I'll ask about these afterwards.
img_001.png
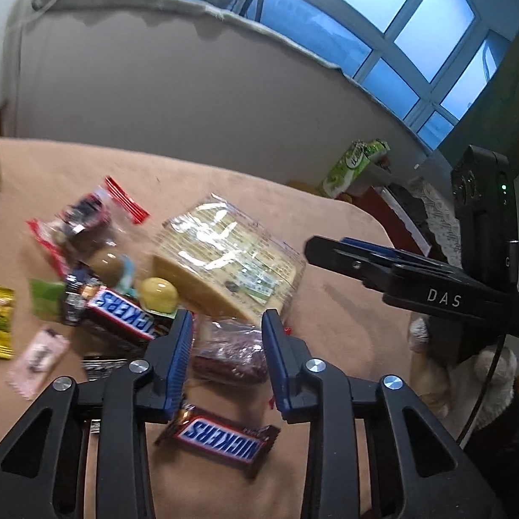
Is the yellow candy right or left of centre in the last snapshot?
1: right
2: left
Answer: 2
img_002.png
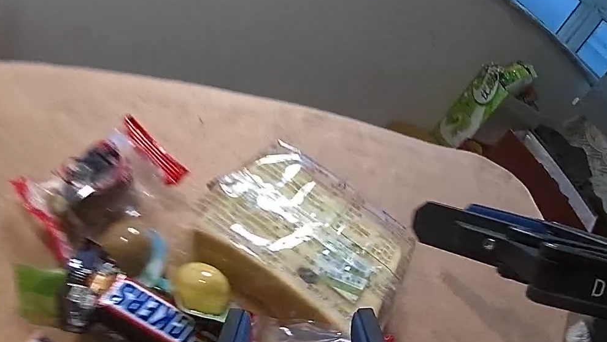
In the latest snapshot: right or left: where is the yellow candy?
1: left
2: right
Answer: 1
